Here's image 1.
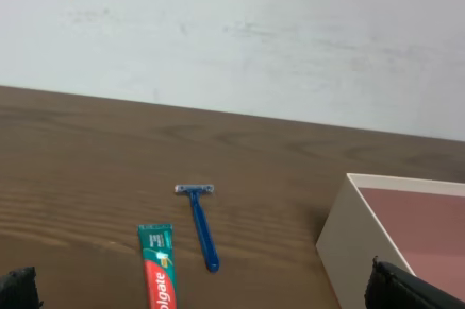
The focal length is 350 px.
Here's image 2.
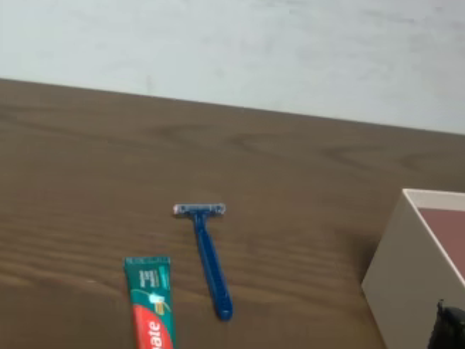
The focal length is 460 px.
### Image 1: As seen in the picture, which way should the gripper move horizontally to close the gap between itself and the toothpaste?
left

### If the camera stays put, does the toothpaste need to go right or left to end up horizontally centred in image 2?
right

